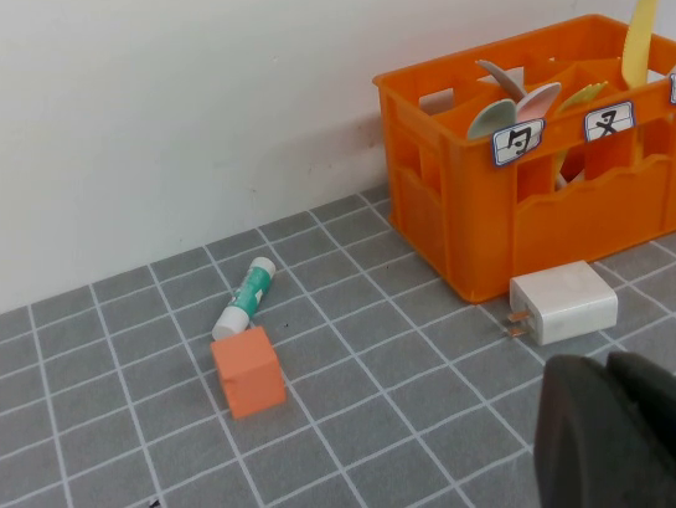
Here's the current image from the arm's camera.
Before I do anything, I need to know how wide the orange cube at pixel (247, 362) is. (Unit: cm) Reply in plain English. The breadth of the orange cube at pixel (247, 362) is about 3.7 cm.
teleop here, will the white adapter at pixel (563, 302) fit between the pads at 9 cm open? Yep
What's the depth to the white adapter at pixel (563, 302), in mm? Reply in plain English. Measured from the camera, the white adapter at pixel (563, 302) is 487 mm away.
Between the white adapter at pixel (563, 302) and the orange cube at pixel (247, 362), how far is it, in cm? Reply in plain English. The orange cube at pixel (247, 362) and the white adapter at pixel (563, 302) sit about 20.7 cm from each other.
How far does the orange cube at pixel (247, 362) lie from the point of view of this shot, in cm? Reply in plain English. Seen from the camera, the orange cube at pixel (247, 362) lies at a depth of 46.5 cm.
